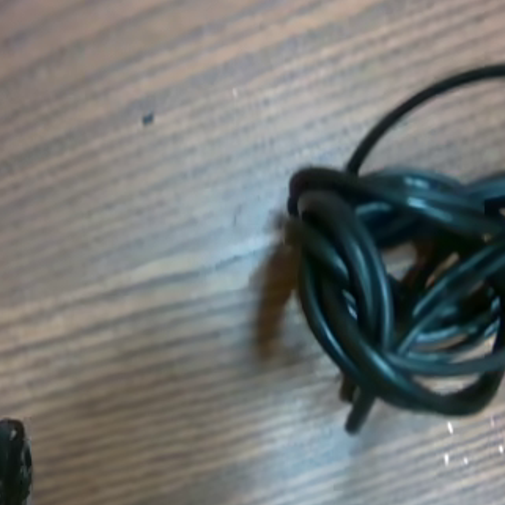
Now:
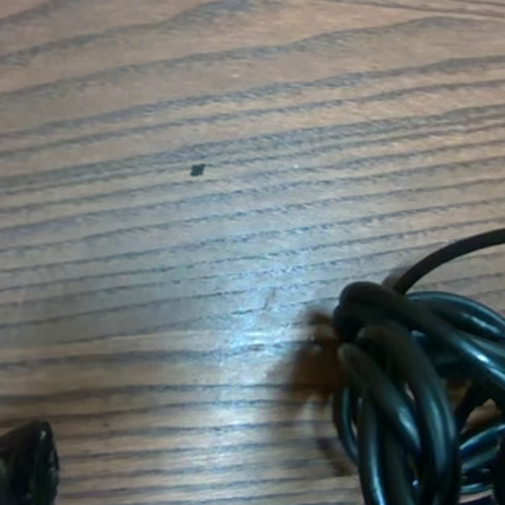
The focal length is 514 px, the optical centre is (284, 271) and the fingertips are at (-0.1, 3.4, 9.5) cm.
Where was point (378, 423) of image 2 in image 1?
[314, 272]
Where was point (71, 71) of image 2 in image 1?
[19, 63]
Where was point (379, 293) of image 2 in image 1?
[322, 172]
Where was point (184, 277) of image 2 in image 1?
[159, 214]
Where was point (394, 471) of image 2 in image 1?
[330, 306]
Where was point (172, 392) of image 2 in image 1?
[169, 311]
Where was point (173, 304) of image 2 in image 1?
[154, 238]
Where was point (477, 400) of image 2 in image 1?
[441, 255]
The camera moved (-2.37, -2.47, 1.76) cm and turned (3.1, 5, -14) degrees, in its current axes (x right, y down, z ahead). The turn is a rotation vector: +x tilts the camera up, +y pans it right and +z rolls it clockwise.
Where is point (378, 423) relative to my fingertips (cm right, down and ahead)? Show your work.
Match in image 1: (314, 272)
Lens distortion: small
With the camera's turn undone = (314, 272) rotated by (-3.1, -5, 14) degrees = (265, 301)
Shift in y = 301 - 423 = -122 px
Pixels from centre = 301 - 271 = 30 px
Depth = (focal length * move down - pixels from centre * move ahead) / shift = (514 * (-2.47) - 30 * 1.76) / (-122) = (-1269.58 - 52.8) / (-122) = -1322.38 / (-122) = 10.8 cm
Right of the camera = (x - centre x) * depth / focal length = (378 - 284) * 10.8 / 514 = 2.0 cm
Down from the camera = (y - centre y) * depth / focal length = (423 - 271) * 10.8 / 514 = 3.2 cm
Offset = (right, down, depth) - fingertips = (2.0, 3.2, 10.8) - (-0.1, 3.4, 9.5) = (2.1, -0.2, 1.3) cm
If I closed now, would that point be between the fingertips? maybe
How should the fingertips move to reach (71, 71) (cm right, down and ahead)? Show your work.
Match in image 1: (19, 63)
Lens distortion: small
With the camera's turn undone = (19, 63) rotated by (-3.1, -5, 14) degrees = (25, 22)
Shift in y = 22 - 71 = -49 px
Pixels from centre = 22 - 271 = -249 px
Depth = (focal length * move down - pixels from centre * move ahead) / shift = (514 * (-2.47) - (-249) * 1.76) / (-49) = (-1269.58 - (-438.24)) / (-49) = -831.34 / (-49) = 17.0 cm
Right of the camera = (x - centre x) * depth / focal length = (71 - 284) * 17.0 / 514 = -7.0 cm
Down from the camera = (y - centre y) * depth / focal length = (71 - 271) * 17.0 / 514 = -6.6 cm
Offset = (right, down, depth) - fingertips = (-7.0, -6.6, 17.0) - (-0.1, 3.4, 9.5) = (-6.9, -10.0, 7.5) cm
If I closed now, would that point be between the fingertips? no
